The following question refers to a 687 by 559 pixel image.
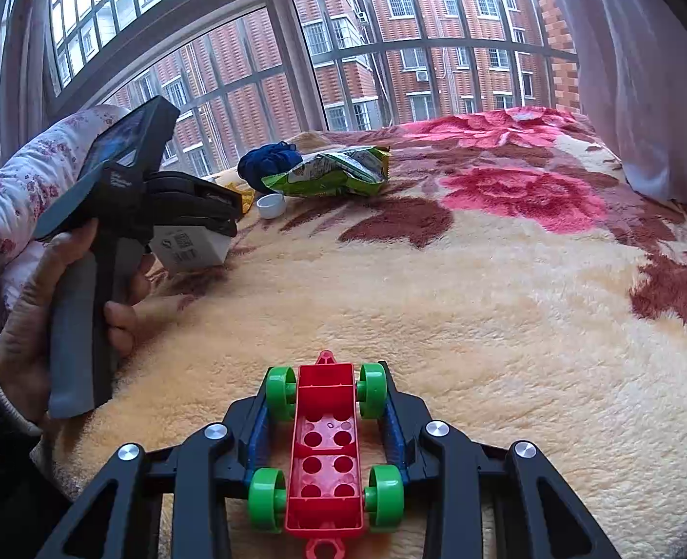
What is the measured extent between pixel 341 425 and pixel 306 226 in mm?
229

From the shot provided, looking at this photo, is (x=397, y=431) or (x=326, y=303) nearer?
(x=397, y=431)

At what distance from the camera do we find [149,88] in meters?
0.661

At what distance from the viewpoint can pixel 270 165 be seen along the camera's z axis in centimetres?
36.2

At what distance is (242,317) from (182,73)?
2.925ft

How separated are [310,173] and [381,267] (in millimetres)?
159

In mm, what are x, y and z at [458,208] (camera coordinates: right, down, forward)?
(110, -69, 266)

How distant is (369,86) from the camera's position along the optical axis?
0.635 metres

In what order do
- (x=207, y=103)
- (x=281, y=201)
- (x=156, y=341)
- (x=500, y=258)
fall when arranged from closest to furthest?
(x=156, y=341), (x=500, y=258), (x=281, y=201), (x=207, y=103)

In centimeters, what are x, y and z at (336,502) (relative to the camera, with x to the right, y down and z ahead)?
(-0.1, 5.7, 6.1)

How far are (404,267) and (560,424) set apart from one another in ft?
0.482

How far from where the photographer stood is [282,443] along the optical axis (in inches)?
3.73

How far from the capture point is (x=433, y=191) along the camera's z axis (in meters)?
0.302

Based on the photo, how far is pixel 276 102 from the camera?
0.684 m

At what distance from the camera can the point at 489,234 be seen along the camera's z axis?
22.5cm

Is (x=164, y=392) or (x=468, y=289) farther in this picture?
(x=468, y=289)

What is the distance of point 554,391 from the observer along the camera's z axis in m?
0.086

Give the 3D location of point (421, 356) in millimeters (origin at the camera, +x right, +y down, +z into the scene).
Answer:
(32, 31, 119)

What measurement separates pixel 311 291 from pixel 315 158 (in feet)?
0.577

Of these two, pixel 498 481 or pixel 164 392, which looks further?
pixel 164 392

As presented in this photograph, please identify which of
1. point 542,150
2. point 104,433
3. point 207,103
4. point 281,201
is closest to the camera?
point 104,433

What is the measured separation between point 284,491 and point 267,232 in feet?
0.887

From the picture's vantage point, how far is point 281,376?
0.330ft
